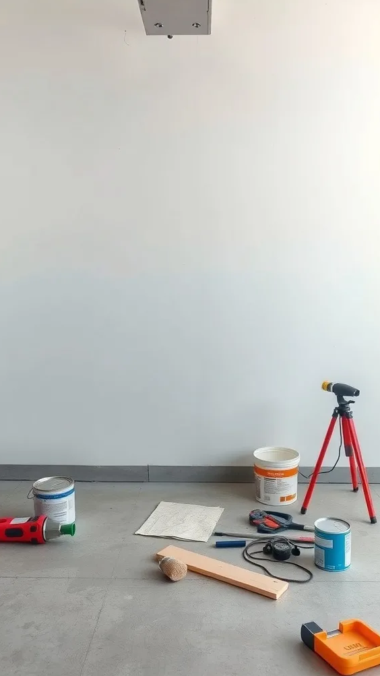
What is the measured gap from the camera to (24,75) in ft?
10.2

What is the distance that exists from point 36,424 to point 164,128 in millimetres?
1894

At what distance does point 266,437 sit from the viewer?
10.5 feet

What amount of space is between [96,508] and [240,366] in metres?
1.12

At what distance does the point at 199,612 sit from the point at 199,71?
2.72 m

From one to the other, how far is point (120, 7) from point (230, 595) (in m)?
3.02

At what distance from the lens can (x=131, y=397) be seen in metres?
3.23

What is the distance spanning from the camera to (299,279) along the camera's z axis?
3.12 m

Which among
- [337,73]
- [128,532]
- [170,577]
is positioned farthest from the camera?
[337,73]

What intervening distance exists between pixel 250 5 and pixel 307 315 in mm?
1750

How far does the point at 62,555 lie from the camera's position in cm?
232

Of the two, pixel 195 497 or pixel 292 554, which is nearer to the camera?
pixel 292 554

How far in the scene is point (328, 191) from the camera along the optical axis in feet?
10.1

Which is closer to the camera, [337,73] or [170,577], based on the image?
[170,577]

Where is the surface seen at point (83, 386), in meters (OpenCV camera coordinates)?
(-0.64, 0.29, 3.24)

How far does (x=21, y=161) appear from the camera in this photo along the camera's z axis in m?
3.14

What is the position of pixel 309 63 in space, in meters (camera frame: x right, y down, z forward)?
(0.67, -1.53, 3.01)

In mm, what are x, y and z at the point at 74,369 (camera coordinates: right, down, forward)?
(-689, 185, 3231)

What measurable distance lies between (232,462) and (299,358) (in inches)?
28.8

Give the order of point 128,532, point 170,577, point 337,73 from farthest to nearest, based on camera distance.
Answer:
1. point 337,73
2. point 128,532
3. point 170,577

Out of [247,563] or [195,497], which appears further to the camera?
[195,497]

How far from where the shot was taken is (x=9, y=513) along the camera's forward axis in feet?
9.10

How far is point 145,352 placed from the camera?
321 cm
